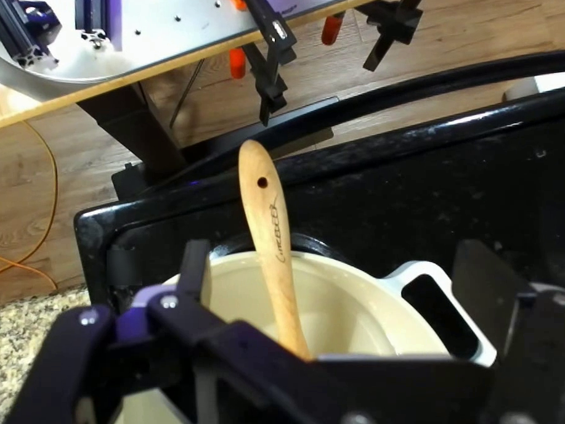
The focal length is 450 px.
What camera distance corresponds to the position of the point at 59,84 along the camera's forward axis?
1.360 ft

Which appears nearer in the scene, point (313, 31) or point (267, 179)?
point (267, 179)

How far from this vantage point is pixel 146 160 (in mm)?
939

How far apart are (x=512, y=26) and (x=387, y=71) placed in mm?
411

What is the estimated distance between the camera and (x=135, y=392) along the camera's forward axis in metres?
0.113

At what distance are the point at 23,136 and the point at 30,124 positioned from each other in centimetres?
4.0

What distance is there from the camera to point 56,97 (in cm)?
41.5

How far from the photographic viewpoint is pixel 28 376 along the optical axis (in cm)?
8.7

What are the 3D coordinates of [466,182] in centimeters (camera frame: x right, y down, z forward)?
(16.4, -2.6, 42.0)

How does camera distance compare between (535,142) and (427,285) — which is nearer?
(427,285)

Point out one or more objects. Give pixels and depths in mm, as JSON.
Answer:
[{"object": "handle", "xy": [276, 233], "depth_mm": 251}]

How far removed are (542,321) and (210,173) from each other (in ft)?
1.260

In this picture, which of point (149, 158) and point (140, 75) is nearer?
point (140, 75)

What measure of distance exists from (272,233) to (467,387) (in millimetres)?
167

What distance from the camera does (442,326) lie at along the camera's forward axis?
0.301 meters

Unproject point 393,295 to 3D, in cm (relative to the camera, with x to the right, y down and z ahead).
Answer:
(6.7, 5.1, 28.0)

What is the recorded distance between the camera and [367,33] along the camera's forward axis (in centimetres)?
138.7

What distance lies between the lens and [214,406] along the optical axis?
3.80 inches
